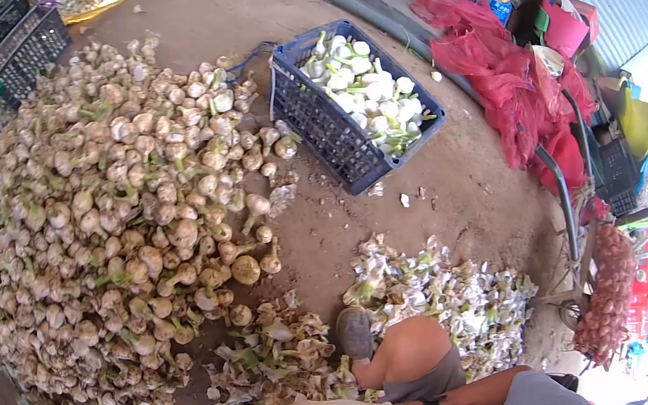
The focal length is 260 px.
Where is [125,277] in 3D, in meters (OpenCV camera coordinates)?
(-0.415, 0.161, 0.422)

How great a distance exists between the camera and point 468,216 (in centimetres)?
91.4

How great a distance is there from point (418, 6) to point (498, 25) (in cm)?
57.8

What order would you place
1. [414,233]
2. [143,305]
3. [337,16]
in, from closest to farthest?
1. [143,305]
2. [414,233]
3. [337,16]

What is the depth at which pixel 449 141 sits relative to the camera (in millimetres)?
996

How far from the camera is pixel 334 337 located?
2.221ft

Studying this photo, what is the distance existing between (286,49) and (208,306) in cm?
68.4

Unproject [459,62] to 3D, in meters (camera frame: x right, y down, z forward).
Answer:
(0.622, -0.628, 0.958)

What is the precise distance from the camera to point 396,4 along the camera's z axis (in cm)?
105.1

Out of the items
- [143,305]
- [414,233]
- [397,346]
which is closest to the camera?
[397,346]

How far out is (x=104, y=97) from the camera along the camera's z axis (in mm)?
480

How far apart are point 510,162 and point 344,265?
3.211 feet

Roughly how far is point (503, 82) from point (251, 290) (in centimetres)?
128.2

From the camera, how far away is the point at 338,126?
2.099ft

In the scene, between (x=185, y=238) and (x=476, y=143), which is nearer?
(x=185, y=238)

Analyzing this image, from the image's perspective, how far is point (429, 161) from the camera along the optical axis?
932 millimetres

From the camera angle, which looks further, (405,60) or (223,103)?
(405,60)

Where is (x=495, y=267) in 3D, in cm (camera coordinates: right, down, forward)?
(69.4, 26.4, 88.2)

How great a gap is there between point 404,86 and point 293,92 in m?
0.318

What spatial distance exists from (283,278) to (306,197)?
243 mm

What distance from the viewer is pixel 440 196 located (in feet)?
2.959

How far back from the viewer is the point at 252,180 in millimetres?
740

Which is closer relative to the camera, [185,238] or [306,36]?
[185,238]
